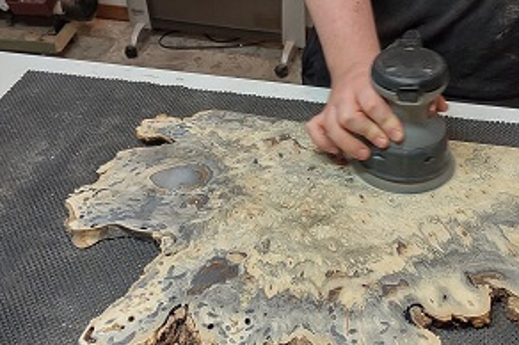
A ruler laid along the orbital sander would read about 15.9 cm.
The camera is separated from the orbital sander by 101.4 cm.
